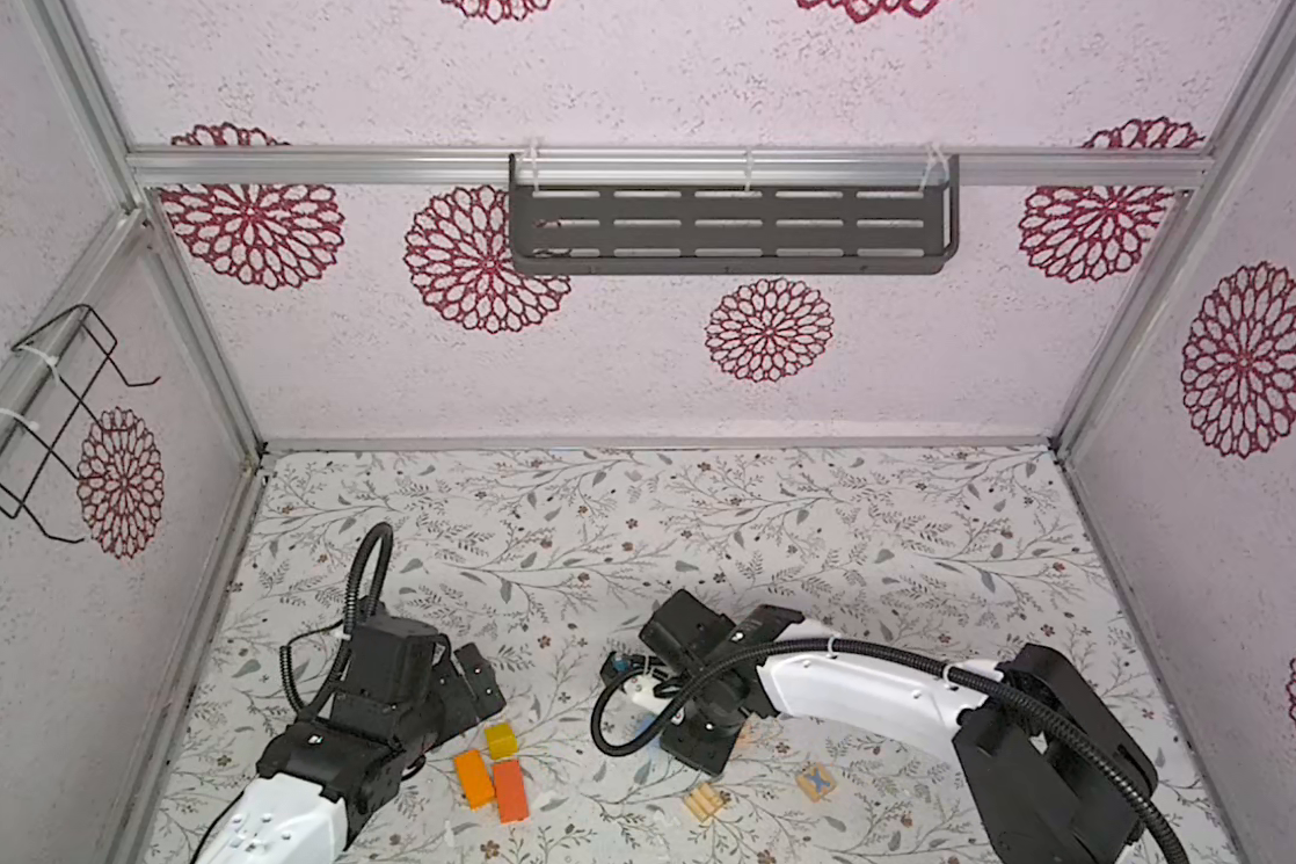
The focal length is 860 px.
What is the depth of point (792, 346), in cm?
116.8
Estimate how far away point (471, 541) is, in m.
1.129
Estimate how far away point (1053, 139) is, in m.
0.950
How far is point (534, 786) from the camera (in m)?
0.918
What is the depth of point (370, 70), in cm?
88.7
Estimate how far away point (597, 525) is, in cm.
114.6
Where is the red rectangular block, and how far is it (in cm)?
(507, 776), 92.1 cm
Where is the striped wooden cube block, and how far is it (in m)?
(700, 801), 0.893 m
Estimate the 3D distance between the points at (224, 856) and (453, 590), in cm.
58.6
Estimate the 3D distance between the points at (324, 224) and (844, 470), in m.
0.747
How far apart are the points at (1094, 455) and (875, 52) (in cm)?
68.2
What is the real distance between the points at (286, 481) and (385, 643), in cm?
65.0
